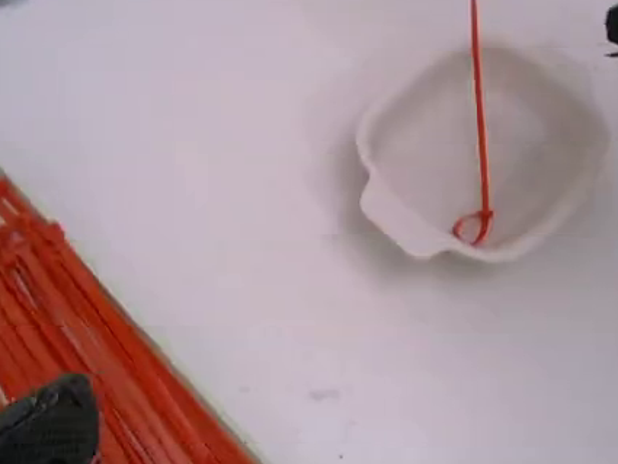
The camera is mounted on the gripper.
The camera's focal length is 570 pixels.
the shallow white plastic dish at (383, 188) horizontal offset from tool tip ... 0.006 m right
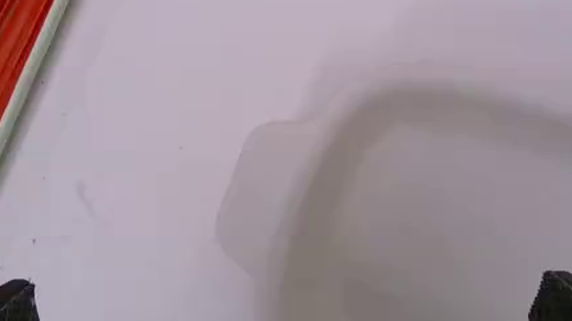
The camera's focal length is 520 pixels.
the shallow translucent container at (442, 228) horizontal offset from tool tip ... 0.068 m right
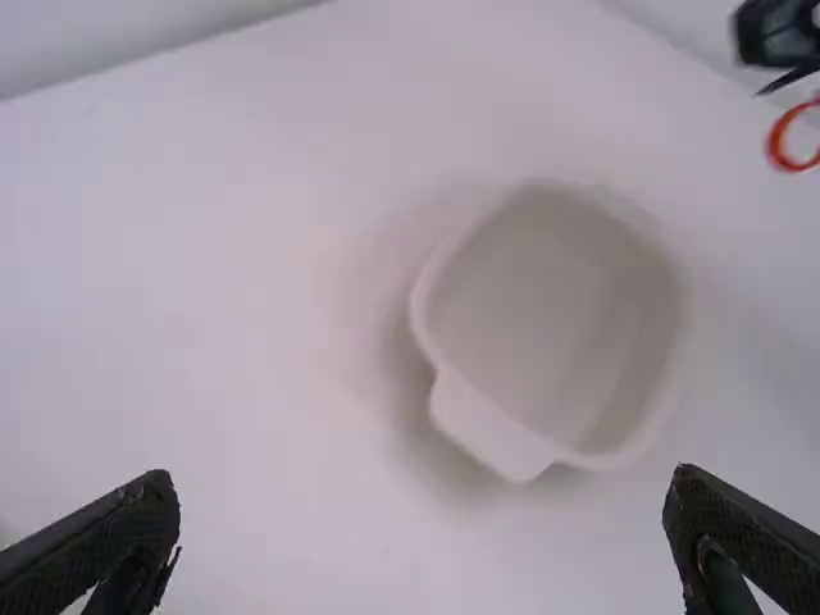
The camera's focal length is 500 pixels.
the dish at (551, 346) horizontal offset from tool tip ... 0.082 m right
